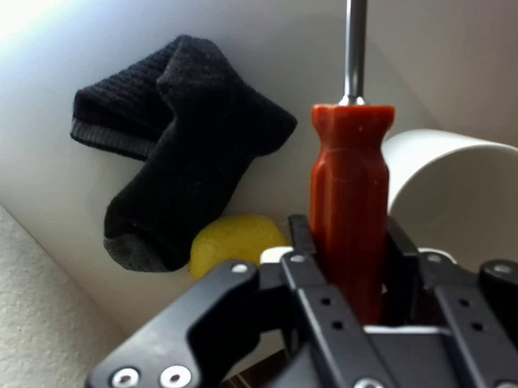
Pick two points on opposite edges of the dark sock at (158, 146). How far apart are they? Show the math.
Physical size ≈ 12.4 cm
Edge pixels: (91, 85), (225, 207)
Size in the image = √((225 − 91)² + (207 − 85)²) = 181 px
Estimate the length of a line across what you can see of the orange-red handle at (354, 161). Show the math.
Physical size ≈ 2.4 cm
Edge pixels: (317, 159), (385, 163)
Size in the image = √((385 − 317)² + (163 − 159)²) = 68 px
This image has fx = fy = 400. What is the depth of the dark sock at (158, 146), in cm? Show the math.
Depth = focal length × physical size ÷ size in the image = 400 × 12.4 ÷ 181 = 27.4 cm
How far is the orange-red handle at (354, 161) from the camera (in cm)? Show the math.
Depth = focal length × physical size ÷ size in the image = 400 × 2.4 ÷ 68 = 14.1 cm
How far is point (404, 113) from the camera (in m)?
0.293
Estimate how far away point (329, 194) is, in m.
0.141
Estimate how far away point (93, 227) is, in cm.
32.6
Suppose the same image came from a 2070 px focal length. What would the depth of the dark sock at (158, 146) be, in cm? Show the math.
Depth = focal length × physical size ÷ size in the image = 2070 × 12.4 ÷ 181 = 141.8 cm
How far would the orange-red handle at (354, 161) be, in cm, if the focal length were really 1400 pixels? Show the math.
Depth = focal length × physical size ÷ size in the image = 1400 × 2.4 ÷ 68 = 49.4 cm
